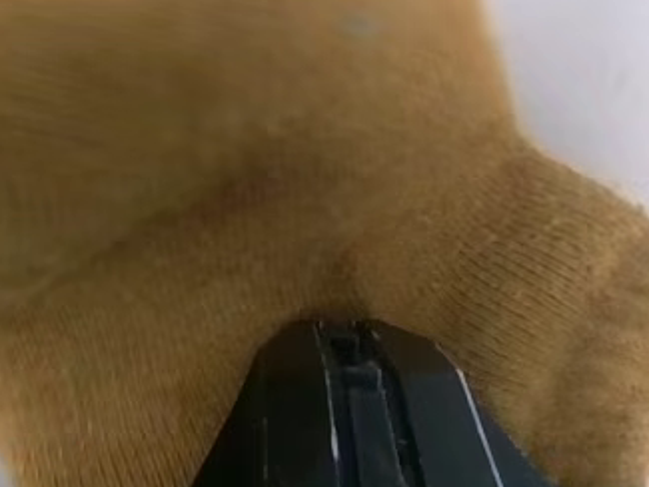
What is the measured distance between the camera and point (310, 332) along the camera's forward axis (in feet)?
0.286

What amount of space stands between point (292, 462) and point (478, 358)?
3.6 centimetres

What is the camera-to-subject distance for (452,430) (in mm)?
69

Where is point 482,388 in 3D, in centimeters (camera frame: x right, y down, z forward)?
(1.8, 1.7, 9.3)

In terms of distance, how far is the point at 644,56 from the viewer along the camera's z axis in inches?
5.35

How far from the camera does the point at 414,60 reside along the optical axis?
9.5 cm

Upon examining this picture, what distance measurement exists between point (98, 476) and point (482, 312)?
4.8 cm

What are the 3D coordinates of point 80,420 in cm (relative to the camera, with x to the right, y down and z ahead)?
(-2.6, 1.9, 8.1)

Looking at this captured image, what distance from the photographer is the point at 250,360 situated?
0.089 metres

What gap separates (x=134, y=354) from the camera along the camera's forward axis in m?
0.084

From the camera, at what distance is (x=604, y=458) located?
9.0 cm

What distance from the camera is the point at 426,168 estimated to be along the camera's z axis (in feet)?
0.322

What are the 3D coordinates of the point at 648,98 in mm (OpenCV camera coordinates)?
(51, -23, 131)

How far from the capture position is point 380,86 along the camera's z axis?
0.094 metres

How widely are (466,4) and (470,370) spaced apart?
0.044 meters

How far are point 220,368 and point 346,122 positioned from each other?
32 mm

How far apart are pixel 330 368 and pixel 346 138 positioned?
0.098 ft
